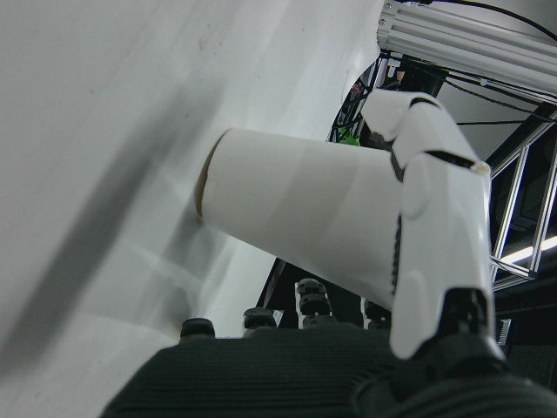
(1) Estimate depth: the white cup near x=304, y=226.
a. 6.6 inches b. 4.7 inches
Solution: a
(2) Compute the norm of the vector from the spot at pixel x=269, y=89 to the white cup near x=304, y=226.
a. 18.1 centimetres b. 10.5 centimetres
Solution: b
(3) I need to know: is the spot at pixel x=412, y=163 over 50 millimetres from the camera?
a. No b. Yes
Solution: b
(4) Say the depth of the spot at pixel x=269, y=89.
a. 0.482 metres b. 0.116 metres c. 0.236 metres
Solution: c
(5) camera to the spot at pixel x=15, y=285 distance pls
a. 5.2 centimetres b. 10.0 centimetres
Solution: b
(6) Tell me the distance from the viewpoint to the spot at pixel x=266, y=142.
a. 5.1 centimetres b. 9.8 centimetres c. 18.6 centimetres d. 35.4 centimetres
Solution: c
